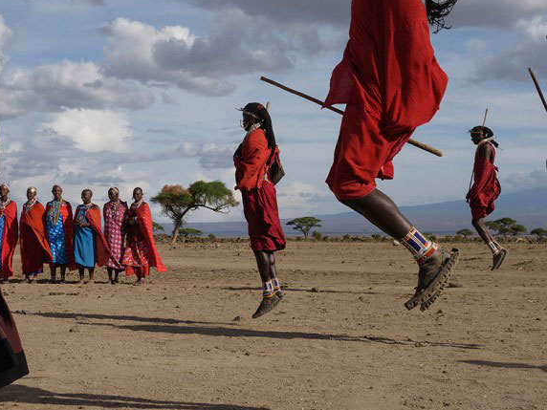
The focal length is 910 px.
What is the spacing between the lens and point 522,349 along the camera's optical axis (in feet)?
25.3

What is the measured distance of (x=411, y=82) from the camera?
4754 mm

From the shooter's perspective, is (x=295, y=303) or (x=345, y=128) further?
(x=295, y=303)

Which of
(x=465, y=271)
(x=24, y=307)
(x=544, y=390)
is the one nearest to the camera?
(x=544, y=390)

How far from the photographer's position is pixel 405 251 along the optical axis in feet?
91.2

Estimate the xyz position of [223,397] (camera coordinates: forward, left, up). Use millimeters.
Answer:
(5592, 308, -1171)

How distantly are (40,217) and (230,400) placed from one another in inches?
535

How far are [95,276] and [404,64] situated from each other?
1677 centimetres

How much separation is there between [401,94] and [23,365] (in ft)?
7.93

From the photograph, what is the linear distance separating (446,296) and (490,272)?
18.4 feet

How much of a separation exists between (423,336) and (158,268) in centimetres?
992

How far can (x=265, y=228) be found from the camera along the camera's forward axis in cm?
989

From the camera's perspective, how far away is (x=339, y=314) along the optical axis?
1056 cm

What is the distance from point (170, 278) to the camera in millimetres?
18704

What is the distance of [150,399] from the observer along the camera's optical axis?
18.1ft

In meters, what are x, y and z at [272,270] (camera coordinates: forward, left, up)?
(9.84, 0.02, -0.71)

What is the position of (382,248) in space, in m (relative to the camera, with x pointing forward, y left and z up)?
(31.49, -3.69, -1.45)

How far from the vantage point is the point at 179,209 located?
53315mm

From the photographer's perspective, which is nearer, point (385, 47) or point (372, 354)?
point (385, 47)

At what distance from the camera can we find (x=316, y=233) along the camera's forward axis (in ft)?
143

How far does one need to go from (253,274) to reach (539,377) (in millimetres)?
13164

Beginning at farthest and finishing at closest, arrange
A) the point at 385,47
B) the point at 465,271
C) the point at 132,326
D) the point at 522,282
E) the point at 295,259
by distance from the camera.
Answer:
the point at 295,259 → the point at 465,271 → the point at 522,282 → the point at 132,326 → the point at 385,47

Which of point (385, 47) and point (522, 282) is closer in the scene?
point (385, 47)
